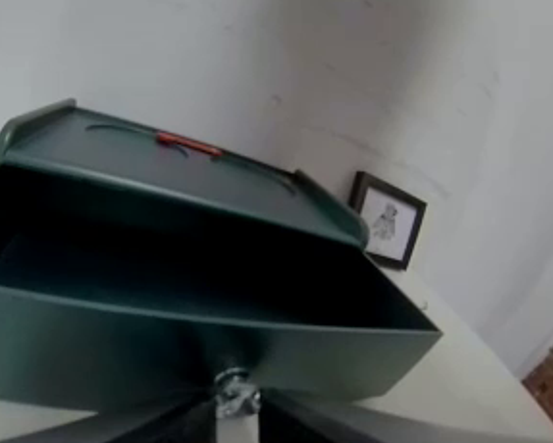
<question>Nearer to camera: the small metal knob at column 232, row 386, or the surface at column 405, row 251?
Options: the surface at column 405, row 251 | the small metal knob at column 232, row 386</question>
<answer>the small metal knob at column 232, row 386</answer>
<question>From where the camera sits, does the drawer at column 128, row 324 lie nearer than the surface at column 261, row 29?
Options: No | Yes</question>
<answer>Yes</answer>
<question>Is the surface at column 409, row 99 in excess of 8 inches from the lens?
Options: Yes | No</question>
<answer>Yes</answer>
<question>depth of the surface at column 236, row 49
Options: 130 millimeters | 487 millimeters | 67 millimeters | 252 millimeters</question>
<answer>252 millimeters</answer>
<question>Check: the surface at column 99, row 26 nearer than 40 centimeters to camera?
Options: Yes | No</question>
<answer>Yes</answer>
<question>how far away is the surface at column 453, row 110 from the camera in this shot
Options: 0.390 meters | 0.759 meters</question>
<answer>0.390 meters</answer>
